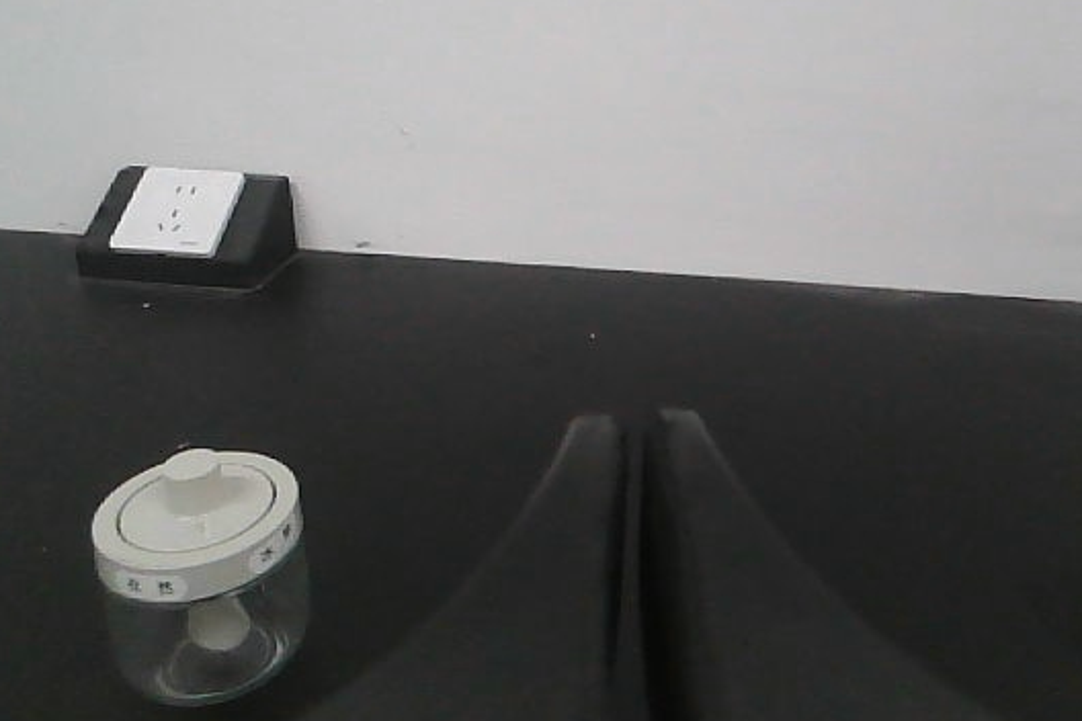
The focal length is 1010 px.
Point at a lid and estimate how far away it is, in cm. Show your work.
Pixel: (203, 523)
Opposite edges: (196, 449), (196, 599)
Size in pixels = 599 - 449 = 150 px
Real size ≈ 6.1 cm
Depth = focal length · real size / size in pixels = 1010 · 6.1 / 150 = 41.1 cm
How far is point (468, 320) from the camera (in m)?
0.774
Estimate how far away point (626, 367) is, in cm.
71.5
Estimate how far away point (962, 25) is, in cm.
77.6
